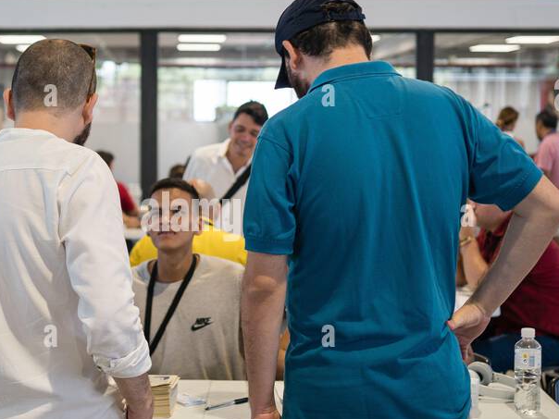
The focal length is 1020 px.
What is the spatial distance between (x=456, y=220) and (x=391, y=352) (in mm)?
280

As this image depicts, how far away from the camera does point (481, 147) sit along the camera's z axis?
1.99 meters

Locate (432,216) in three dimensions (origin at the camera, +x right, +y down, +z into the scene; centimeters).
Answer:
(27, 1, 188)

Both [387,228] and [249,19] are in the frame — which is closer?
[387,228]

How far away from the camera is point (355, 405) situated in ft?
6.08

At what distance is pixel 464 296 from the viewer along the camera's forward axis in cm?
454

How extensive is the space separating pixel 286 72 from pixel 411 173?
1.22ft

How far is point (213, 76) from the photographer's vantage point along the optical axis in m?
11.8

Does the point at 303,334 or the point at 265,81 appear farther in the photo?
the point at 265,81

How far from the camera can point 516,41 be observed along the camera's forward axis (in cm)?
1227

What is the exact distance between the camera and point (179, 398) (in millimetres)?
2781

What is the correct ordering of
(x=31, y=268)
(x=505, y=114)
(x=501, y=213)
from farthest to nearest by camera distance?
(x=505, y=114), (x=501, y=213), (x=31, y=268)

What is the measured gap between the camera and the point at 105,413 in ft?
6.43

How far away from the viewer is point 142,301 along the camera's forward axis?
126 inches

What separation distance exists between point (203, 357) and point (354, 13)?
1.52 metres

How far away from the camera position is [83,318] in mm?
1817

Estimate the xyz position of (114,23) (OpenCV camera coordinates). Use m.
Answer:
(-1.86, -2.09, 11.46)

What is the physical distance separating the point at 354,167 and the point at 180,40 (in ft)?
33.1

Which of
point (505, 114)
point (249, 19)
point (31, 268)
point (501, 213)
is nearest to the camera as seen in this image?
point (31, 268)

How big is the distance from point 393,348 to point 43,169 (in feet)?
2.35

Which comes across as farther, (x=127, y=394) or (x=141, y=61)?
(x=141, y=61)

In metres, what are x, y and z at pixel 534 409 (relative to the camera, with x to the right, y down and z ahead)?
(0.66, 0.52, 2.71)

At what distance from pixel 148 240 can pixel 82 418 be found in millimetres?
1628
